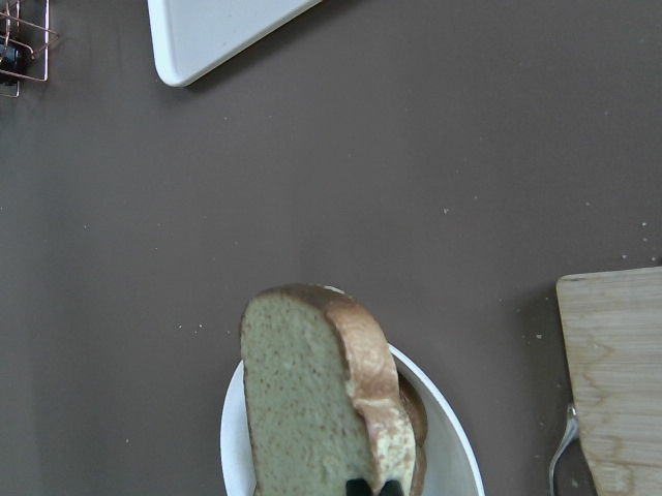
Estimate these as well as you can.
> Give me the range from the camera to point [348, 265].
Around 32.4 centimetres
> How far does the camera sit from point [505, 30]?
Around 26.1 centimetres
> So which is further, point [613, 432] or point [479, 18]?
Point [479, 18]
